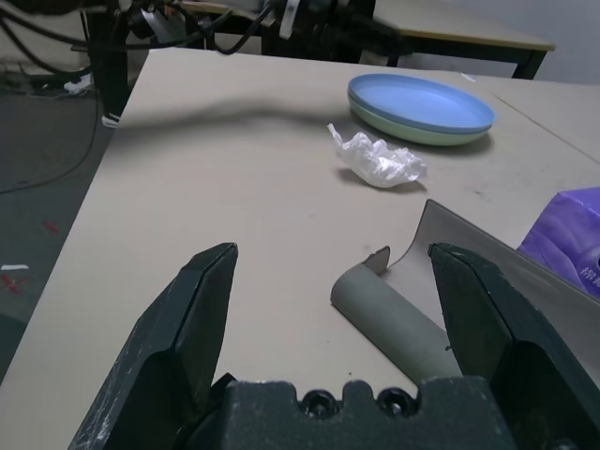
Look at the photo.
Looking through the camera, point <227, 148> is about 37.0 centimeters away.
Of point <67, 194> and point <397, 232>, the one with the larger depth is point <67, 194>.
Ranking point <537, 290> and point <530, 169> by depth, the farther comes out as point <530, 169>.
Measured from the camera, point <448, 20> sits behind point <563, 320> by 110.2 centimeters.
